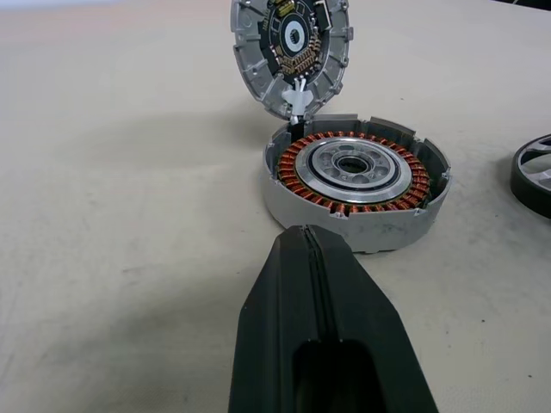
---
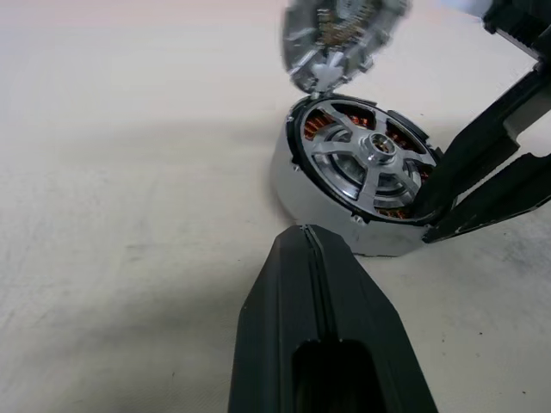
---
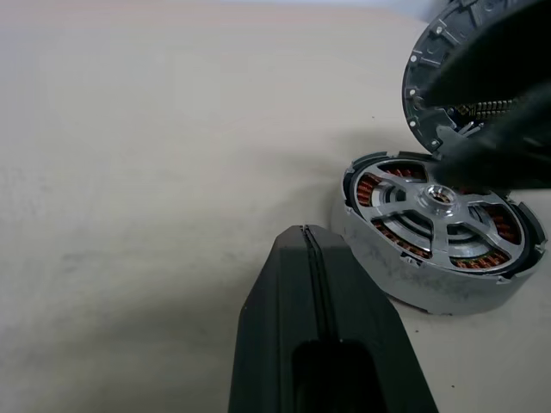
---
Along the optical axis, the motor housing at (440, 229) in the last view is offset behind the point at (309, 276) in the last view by 7.2 centimeters.
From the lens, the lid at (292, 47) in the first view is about 19.1 centimeters away.
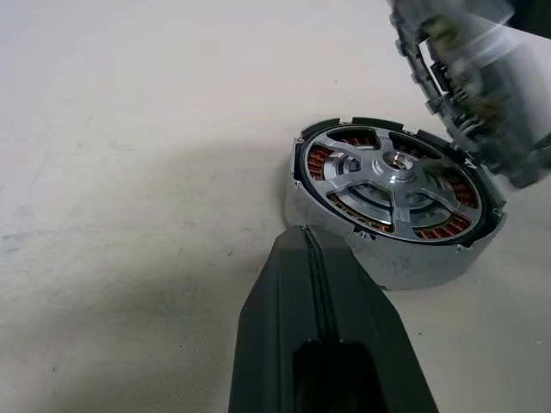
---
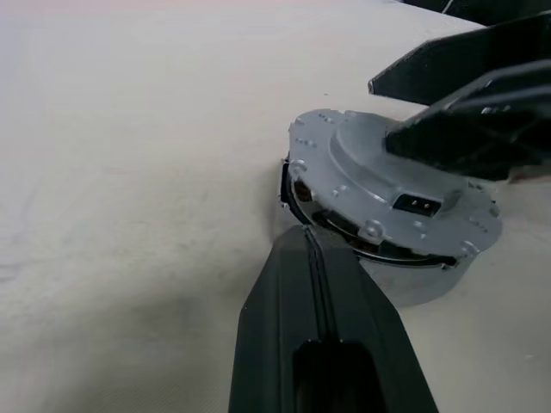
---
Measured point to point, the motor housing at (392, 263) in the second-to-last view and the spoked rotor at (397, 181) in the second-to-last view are 3.6 centimeters apart.
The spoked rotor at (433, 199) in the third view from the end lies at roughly 14.9 centimeters from the camera.
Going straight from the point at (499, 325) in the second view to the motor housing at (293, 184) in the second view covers 10.4 centimeters.
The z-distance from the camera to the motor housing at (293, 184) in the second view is 14.1 centimeters.
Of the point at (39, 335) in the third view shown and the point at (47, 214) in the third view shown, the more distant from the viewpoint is the point at (47, 214) in the third view shown.
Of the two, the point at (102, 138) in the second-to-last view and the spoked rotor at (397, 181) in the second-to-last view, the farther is the point at (102, 138) in the second-to-last view.
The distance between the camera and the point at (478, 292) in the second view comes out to 15.0 centimeters.
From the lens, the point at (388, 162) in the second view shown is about 14.9 centimeters away.
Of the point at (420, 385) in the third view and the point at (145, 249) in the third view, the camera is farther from the point at (145, 249) in the third view.
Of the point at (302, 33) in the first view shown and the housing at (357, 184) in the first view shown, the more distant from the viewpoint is the point at (302, 33) in the first view shown.
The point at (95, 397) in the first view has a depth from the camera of 10.9 centimeters.
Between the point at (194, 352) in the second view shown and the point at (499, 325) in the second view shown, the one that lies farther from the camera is the point at (499, 325) in the second view shown.
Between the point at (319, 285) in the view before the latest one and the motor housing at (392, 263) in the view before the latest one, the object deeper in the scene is the motor housing at (392, 263) in the view before the latest one.
